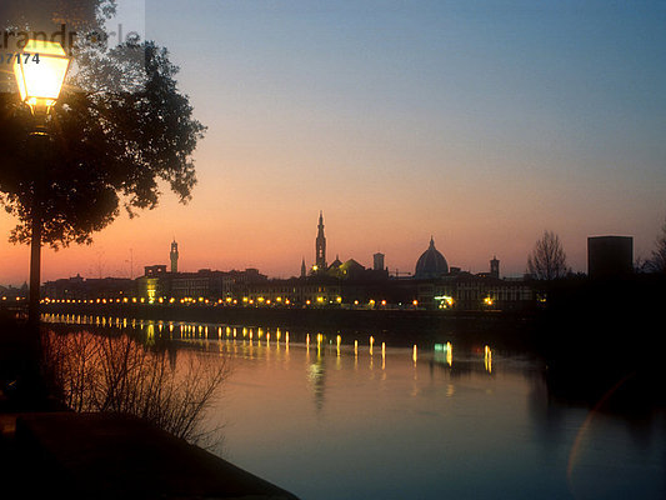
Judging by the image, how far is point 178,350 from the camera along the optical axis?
46445 mm

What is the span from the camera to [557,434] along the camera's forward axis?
2316 centimetres

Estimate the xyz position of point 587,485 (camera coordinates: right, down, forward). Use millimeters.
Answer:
(5763, 5325, 17046)

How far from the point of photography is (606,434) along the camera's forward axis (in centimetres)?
2319

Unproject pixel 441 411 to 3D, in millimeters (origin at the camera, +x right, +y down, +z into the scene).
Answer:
(3831, 5703, 26556)

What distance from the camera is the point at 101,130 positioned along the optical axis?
590 inches

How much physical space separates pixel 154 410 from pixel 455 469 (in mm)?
8345

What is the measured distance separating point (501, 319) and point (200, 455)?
64.4 meters

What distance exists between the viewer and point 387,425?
78.0 feet

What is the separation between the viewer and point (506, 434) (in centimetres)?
2301

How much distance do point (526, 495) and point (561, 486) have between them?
1.14 metres

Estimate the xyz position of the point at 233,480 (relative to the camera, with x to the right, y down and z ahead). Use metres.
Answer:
(-0.43, 1.00, 3.25)

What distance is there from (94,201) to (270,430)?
973cm

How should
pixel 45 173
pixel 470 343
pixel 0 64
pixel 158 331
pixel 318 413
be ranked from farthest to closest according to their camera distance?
1. pixel 158 331
2. pixel 470 343
3. pixel 318 413
4. pixel 0 64
5. pixel 45 173

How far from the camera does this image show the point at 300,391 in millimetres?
30825

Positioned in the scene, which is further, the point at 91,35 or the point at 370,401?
the point at 370,401

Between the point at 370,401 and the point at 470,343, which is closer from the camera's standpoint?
the point at 370,401

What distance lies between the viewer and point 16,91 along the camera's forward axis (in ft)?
46.3

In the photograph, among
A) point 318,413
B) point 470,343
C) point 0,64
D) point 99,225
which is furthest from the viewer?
point 470,343

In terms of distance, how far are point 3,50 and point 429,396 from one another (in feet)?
70.7

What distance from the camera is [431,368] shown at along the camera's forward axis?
4073 centimetres

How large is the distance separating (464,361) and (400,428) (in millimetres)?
21878

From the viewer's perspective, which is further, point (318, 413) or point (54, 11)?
point (318, 413)
